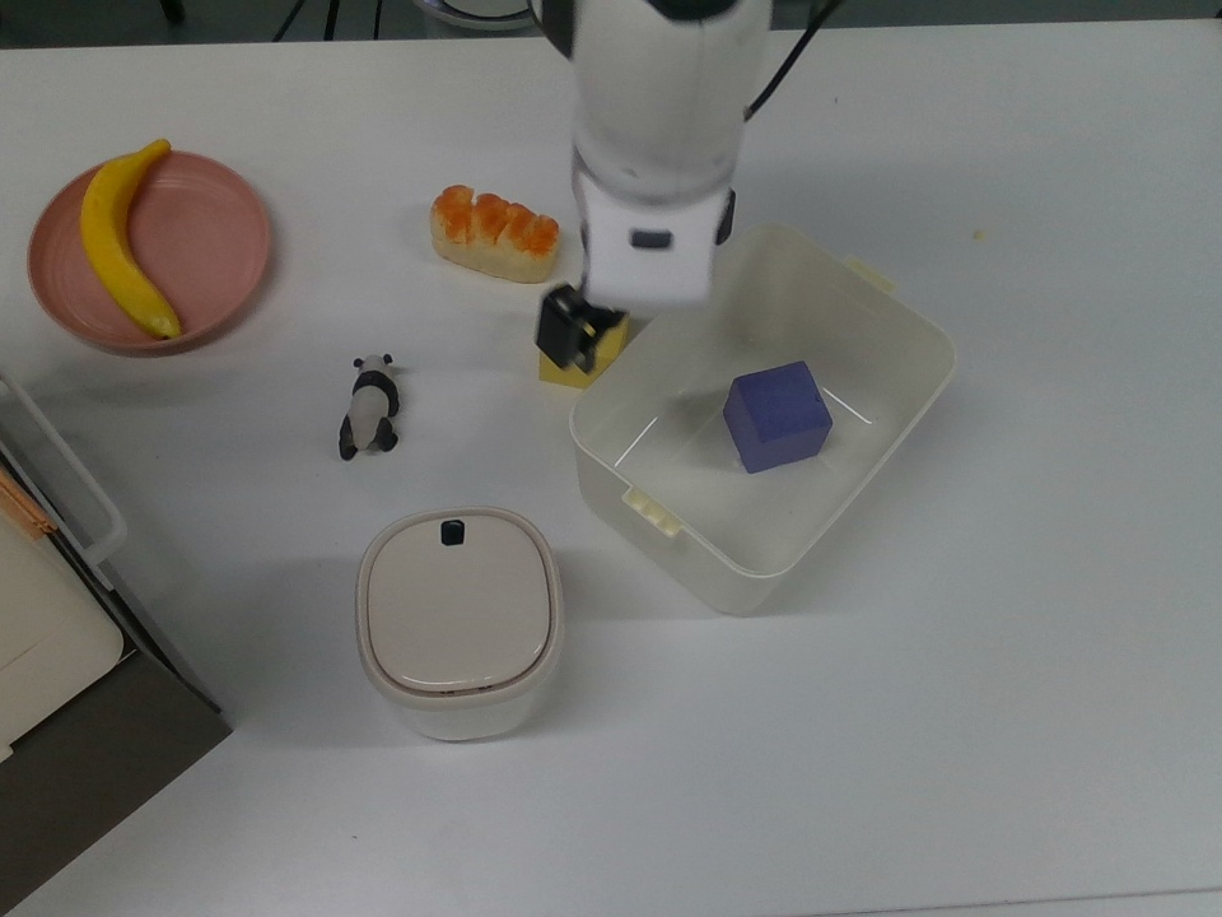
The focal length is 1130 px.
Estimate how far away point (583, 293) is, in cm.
68.2
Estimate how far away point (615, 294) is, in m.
0.58
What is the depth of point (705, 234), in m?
0.58
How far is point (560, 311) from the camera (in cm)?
67.6
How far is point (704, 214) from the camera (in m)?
0.58
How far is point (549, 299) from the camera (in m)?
0.68
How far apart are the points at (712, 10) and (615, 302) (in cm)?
16.1
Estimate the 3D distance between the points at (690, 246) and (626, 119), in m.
0.09
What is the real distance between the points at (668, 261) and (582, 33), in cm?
12.5
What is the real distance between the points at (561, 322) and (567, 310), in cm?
0.9
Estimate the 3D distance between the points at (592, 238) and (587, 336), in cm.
14.8
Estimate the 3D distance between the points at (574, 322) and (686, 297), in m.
0.11
